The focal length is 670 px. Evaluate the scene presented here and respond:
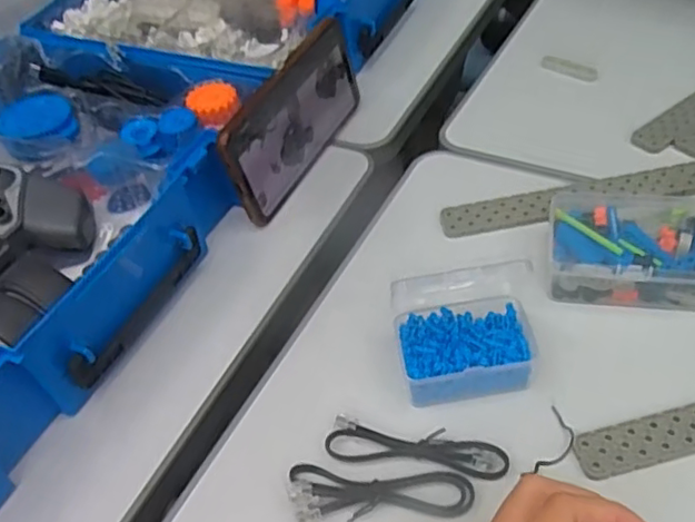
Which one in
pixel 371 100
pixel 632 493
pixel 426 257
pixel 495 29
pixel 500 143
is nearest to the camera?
pixel 632 493

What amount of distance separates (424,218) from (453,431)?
6.68 inches

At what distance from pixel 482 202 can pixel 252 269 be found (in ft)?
0.543

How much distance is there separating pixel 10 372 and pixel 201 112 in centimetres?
21.8

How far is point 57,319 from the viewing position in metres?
0.367

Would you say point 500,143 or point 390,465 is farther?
point 500,143

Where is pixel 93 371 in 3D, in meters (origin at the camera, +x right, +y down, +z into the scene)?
(-0.146, 0.065, 0.391)

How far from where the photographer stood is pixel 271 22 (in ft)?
1.926

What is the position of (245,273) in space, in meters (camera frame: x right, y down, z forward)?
(-0.068, 0.010, 0.458)

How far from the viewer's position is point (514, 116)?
1.789 ft

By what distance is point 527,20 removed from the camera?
2.149 feet

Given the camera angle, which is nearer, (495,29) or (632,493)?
(632,493)

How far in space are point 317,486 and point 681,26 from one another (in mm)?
521

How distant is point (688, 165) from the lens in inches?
18.48

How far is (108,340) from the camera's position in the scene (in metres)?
0.399

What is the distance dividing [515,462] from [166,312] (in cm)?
23.3

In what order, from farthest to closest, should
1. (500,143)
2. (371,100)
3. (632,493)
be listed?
(371,100), (500,143), (632,493)

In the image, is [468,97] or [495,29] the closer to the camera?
[468,97]

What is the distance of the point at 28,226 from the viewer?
18.00 inches

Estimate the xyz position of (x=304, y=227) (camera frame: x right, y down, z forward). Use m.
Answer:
(-0.030, -0.021, 0.485)

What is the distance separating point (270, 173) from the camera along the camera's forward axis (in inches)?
19.22

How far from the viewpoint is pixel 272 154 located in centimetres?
48.8

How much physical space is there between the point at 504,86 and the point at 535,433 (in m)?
0.330
